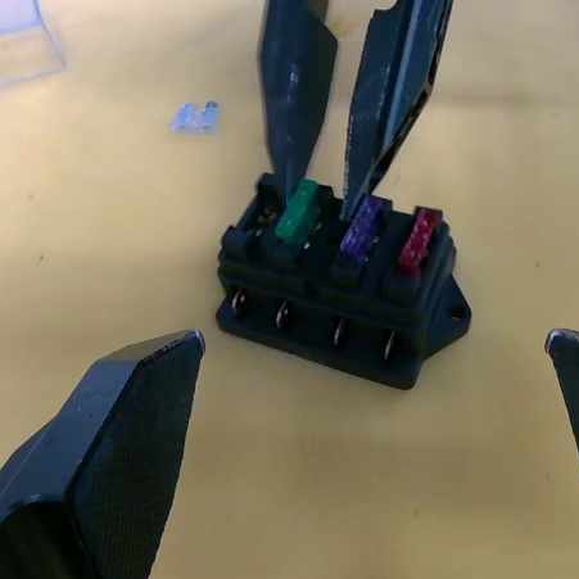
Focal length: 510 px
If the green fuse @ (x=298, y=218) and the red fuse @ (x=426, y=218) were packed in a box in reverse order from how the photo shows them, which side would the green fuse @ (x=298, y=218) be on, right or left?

right

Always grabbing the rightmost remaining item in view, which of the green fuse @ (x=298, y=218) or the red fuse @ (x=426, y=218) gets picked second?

the green fuse

